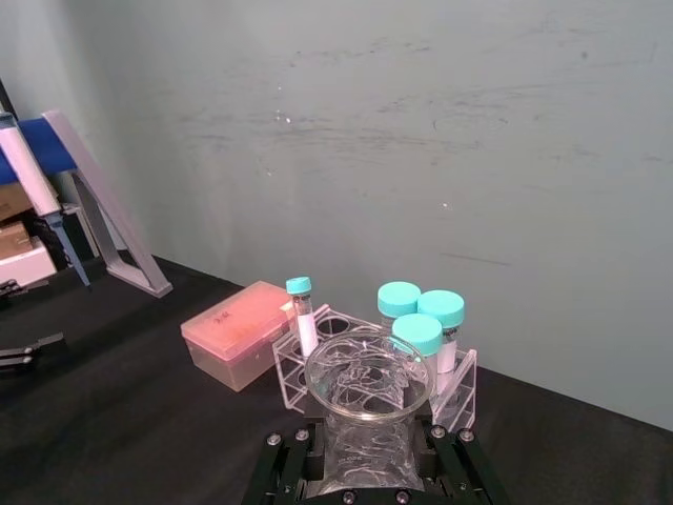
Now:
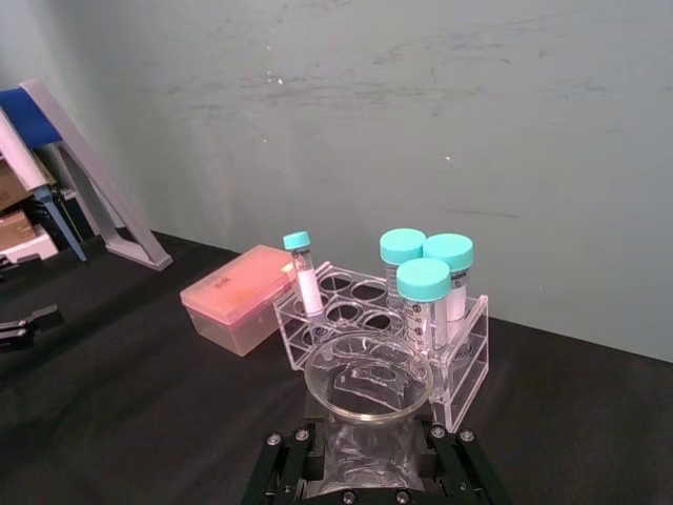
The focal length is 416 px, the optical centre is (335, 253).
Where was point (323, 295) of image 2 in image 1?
[320, 338]
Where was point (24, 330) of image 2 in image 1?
[30, 358]
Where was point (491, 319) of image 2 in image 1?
[480, 370]
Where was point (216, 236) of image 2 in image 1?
[213, 261]
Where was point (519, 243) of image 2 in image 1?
[510, 290]
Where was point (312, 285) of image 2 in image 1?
[311, 329]
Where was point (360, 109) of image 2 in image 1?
[363, 153]
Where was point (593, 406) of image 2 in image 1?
[573, 463]
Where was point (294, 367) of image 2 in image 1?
[288, 406]
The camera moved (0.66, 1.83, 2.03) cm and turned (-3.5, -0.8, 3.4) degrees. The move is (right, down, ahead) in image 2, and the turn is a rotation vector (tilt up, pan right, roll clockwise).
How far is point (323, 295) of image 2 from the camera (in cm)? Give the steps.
Match in image 1: (320, 338)
Lens distortion: small
Without the rotation = (320, 338) rotated by (3.5, 0.8, -3.4) degrees = (330, 312)
Shift in y = 312 - 295 = 17 px
Pixels from centre = 312 - 253 = 59 px
Depth = (focal length × move down - pixels from centre × move ahead) / shift = (416 × 1.83 - 59 × 2.03) / 17 = (761.28 - 119.77) / 17 = 641.51 / 17 = 37.7 cm
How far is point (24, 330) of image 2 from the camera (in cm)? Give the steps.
Match in image 1: (30, 358)
Lens distortion: small
Without the rotation = (30, 358) rotated by (3.5, 0.8, -3.4) degrees = (49, 348)
Shift in x = 49 - 24 = 25 px
Pixels from centre = 49 - 335 = -286 px
Depth = (focal length × move right - pixels from centre × move ahead) / shift = (416 × 0.66 - (-286) × 2.03) / 25 = (274.56 - (-580.58)) / 25 = 855.14 / 25 = 34.2 cm
